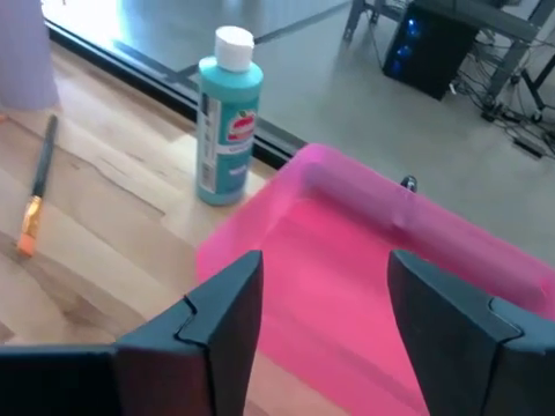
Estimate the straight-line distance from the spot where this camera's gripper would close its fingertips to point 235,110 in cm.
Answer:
21.8

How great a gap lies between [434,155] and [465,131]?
0.424 m

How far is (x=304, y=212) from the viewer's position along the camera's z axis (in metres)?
0.392

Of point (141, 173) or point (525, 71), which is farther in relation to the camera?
point (525, 71)

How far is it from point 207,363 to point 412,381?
0.912 feet

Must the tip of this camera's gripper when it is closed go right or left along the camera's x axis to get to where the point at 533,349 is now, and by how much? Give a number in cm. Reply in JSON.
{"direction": "right", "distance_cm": 2.0}

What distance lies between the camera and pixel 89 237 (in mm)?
329

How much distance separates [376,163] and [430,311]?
1.894 meters

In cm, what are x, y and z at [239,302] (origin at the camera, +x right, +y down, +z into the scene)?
(-0.8, 1.9, 7.8)

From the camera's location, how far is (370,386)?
28.0 cm

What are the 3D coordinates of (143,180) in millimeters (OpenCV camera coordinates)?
(-133, -28, 384)

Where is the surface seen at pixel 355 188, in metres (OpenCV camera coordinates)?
(0.078, -0.019, 0.371)

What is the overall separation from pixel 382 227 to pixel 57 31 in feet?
1.642

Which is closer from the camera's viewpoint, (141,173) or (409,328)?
(409,328)

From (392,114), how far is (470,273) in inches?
81.22

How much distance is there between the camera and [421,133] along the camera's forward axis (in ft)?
7.080

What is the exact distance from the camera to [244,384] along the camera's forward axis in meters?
0.085

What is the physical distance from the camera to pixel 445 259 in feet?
1.167

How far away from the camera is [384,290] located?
342 mm

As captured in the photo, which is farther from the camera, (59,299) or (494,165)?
(494,165)

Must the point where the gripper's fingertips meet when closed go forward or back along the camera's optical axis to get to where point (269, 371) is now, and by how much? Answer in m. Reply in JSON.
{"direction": "forward", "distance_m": 0.170}

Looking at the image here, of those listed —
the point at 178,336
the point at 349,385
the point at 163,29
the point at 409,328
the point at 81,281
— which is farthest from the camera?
the point at 163,29

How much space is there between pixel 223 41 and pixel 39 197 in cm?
21.7

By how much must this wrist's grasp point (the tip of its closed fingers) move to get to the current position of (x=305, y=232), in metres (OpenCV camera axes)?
(0.012, 0.007, 0.266)

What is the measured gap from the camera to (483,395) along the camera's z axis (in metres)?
0.061

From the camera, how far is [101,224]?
0.340m

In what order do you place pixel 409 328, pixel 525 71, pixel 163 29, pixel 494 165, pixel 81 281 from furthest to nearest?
1. pixel 525 71
2. pixel 163 29
3. pixel 494 165
4. pixel 81 281
5. pixel 409 328
